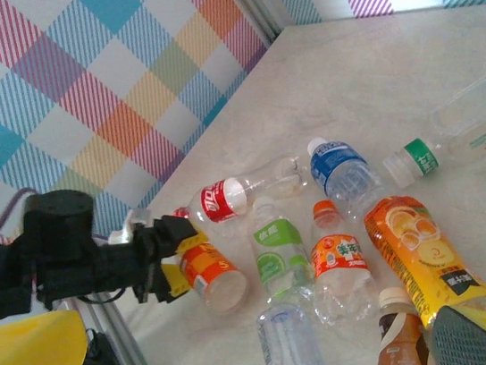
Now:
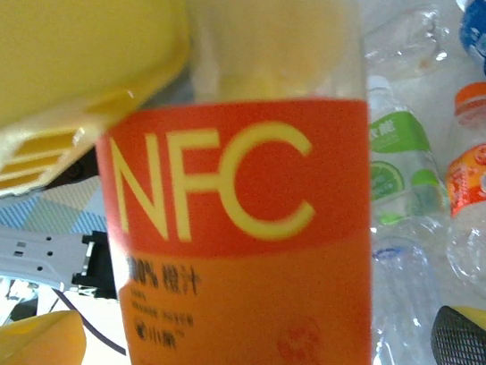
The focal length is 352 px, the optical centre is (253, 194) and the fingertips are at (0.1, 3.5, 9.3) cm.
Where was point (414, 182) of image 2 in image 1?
[291, 264]
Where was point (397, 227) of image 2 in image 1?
[284, 296]
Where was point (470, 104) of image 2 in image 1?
[320, 213]
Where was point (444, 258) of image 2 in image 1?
[318, 316]
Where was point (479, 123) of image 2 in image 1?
[323, 224]
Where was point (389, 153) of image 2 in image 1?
[275, 246]
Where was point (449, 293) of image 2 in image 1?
[324, 342]
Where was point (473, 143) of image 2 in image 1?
[321, 236]
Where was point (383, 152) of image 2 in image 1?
[271, 246]
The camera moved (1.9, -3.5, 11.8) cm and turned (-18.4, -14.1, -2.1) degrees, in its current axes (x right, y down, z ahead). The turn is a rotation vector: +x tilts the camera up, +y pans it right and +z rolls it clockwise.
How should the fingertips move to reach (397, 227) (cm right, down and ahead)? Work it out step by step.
Match in image 1: (284, 296)
Lens distortion: small
Corrected for the turn = (284, 296) rotated by (18.4, 14.1, 2.1) degrees = (371, 185)
Disparity in y = 185 - 227 = -42 px
Pixels from centre = 185 - 194 = -9 px
Depth = (focal length × move down - pixels from centre × move ahead) / disparity = (352 × (-3.5) - (-9) × 11.8) / (-42) = (-1232 - (-106.2)) / (-42) = -1125.8 / (-42) = 26.8 cm
Right of the camera = (x - centre x) × depth / focal length = (397 - 253) × 26.8 / 352 = 11.0 cm
Down from the camera = (y - centre y) × depth / focal length = (227 - 194) × 26.8 / 352 = 2.5 cm
From the fingertips = (right, down, depth) - fingertips = (11.0, 2.5, 26.8) - (0.1, 3.5, 9.3) = (10.9, -1.0, 17.5) cm
Is that point where the fingertips would close? no
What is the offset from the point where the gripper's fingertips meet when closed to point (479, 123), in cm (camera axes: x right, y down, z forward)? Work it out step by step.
Match in image 1: (323, 224)
Lens distortion: small
Corrected for the turn = (323, 224) rotated by (18.4, 14.1, 2.1) degrees = (424, 111)
Disparity in x = 424 - 479 = -55 px
Pixels from centre = 424 - 253 = 171 px
Depth = (focal length × move right - pixels from centre × move ahead) / disparity = (352 × 1.9 - 171 × 11.8) / (-55) = (668.8 - 2017.8) / (-55) = -1349 / (-55) = 24.5 cm
Right of the camera ≈ 15.9 cm
Down from the camera ≈ -5.0 cm
From the fingertips = (right, down, depth) - fingertips = (15.9, -5.0, 24.5) - (0.1, 3.5, 9.3) = (15.8, -8.5, 15.2) cm
Is that point where the fingertips would close? no
